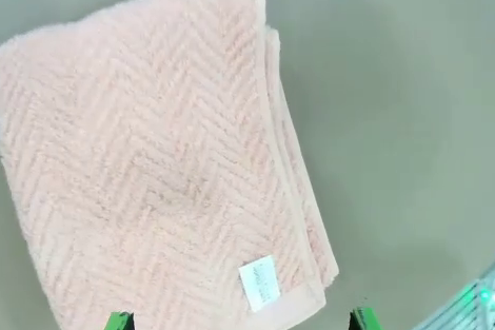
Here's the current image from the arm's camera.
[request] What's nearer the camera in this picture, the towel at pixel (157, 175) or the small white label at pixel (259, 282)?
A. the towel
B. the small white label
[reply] A
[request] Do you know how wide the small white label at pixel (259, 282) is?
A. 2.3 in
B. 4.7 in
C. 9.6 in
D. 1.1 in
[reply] D
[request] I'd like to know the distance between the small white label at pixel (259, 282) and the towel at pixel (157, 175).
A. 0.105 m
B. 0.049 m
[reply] A
